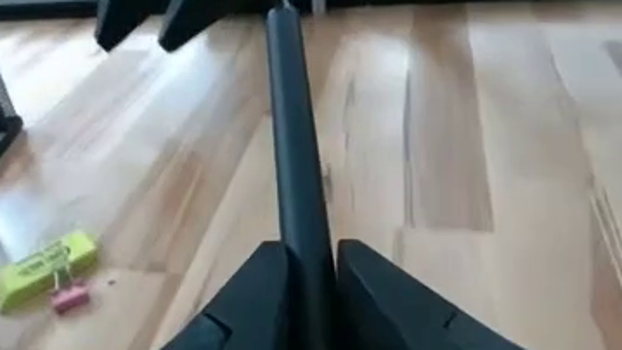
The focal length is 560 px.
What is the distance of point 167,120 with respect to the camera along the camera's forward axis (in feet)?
1.21

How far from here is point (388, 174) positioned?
0.30 meters

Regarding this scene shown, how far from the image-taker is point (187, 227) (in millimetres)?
275

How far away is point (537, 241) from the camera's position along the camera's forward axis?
250 mm

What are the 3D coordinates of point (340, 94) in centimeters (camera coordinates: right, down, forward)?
(1.9, -5.4, 37.8)

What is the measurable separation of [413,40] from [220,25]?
7.08 inches

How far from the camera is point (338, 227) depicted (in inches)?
10.51

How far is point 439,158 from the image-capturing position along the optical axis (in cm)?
30.8

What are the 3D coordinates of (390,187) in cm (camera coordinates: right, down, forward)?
(4.0, 0.7, 29.0)

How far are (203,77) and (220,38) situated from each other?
7.6 cm

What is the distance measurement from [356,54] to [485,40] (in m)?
0.10

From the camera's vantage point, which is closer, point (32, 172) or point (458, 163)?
point (458, 163)

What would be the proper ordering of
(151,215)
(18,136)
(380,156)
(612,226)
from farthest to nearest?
(18,136) > (380,156) > (151,215) > (612,226)

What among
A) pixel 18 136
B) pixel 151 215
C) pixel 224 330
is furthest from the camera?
pixel 18 136

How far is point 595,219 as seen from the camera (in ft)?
0.85

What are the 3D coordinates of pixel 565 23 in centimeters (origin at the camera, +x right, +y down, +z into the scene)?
(19.4, -11.6, 44.3)

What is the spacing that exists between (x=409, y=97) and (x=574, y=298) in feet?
0.58

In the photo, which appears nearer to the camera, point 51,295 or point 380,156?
point 51,295

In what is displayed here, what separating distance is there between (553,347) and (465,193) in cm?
9.2

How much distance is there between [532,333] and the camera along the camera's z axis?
0.693 ft

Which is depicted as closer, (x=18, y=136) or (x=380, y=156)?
(x=380, y=156)

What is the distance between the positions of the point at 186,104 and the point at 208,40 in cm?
11.9

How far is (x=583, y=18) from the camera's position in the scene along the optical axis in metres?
0.45
